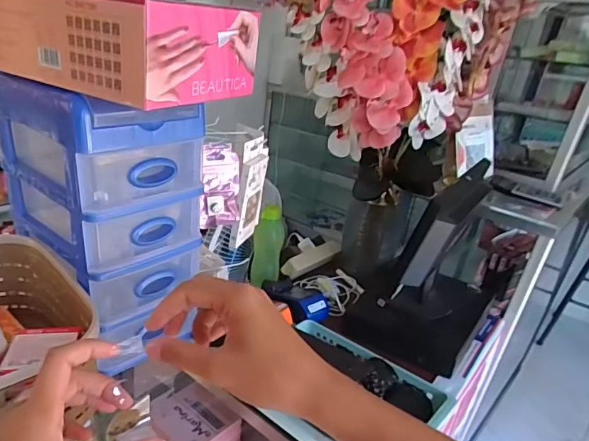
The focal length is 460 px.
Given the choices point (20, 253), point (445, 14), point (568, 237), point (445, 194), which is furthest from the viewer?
point (568, 237)

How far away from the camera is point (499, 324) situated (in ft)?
3.548

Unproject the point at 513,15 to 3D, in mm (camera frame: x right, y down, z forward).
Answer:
(428, -400, 1018)

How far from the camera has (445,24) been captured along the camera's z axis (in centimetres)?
91.6

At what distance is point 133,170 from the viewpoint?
1.253ft

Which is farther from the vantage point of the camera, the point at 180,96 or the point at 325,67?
the point at 325,67

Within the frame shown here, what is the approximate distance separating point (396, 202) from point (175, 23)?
2.896ft

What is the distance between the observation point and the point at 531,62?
1.551 metres

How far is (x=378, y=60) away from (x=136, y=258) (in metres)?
0.691

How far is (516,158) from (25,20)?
130.6 cm

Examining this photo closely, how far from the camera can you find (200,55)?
347mm

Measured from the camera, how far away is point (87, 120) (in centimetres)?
34.2

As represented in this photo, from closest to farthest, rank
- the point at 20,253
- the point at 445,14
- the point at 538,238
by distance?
the point at 20,253, the point at 445,14, the point at 538,238

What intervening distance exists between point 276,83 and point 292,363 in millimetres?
2754

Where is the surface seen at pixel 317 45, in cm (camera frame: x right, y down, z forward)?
(4.2, -37.3, 105.3)

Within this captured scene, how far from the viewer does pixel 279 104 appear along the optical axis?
9.516 ft

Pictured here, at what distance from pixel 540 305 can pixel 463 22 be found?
67.69 inches

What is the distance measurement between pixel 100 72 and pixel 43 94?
0.071m

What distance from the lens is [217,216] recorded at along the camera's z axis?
57.8 centimetres

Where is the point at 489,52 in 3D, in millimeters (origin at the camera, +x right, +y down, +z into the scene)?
(402, -345, 1055)

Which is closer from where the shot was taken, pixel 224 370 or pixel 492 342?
pixel 224 370

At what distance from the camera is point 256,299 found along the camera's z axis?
28.8 cm

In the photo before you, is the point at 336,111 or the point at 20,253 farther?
the point at 336,111
